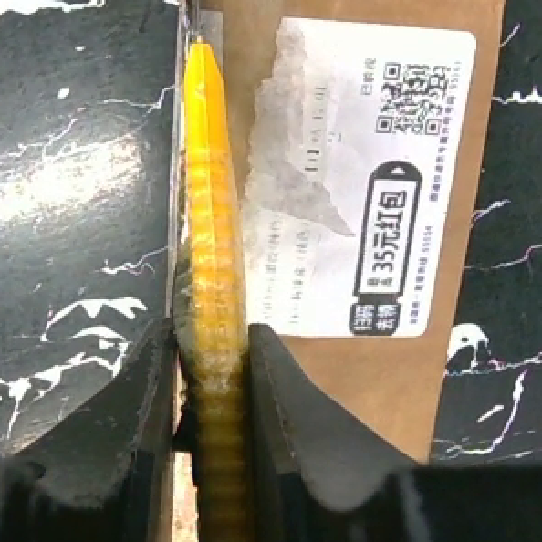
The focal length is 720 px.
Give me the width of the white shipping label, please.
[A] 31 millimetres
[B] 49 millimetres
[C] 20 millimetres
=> [B] 49 millimetres
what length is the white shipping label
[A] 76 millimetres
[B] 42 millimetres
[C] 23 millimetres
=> [A] 76 millimetres
